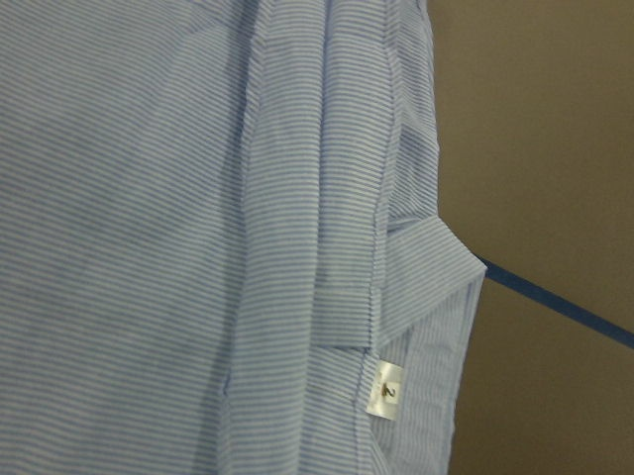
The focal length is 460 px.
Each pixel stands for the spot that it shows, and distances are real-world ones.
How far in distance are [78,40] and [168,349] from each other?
0.14 metres

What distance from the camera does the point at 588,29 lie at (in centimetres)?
35.7

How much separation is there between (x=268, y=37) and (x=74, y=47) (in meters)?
0.09

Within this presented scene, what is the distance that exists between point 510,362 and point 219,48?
234mm

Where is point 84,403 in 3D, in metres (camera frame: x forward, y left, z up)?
(0.173, 0.088, -0.063)

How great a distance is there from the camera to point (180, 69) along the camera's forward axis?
213 millimetres

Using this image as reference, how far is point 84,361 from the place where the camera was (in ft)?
0.57

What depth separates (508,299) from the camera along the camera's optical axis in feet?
0.90

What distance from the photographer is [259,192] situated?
0.701ft

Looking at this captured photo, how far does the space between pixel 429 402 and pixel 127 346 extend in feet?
0.49

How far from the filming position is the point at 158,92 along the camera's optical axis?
20.6 cm

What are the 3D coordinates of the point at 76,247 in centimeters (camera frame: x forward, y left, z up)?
(18.2, 9.6, -0.5)

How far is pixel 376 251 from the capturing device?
22.9 cm

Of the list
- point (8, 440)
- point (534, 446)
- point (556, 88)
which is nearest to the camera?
point (8, 440)

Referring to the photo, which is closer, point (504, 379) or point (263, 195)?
point (263, 195)

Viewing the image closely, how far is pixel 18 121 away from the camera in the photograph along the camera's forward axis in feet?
0.59

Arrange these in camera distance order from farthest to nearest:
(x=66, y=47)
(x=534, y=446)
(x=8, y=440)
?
1. (x=534, y=446)
2. (x=66, y=47)
3. (x=8, y=440)

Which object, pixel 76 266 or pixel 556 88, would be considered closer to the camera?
pixel 76 266

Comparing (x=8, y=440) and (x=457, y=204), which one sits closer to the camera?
(x=8, y=440)

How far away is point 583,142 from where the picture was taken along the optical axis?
328 millimetres

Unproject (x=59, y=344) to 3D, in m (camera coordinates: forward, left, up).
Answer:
(0.173, 0.098, -0.041)

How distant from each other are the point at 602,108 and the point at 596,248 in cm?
11.3

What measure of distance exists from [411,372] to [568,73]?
25.5 centimetres
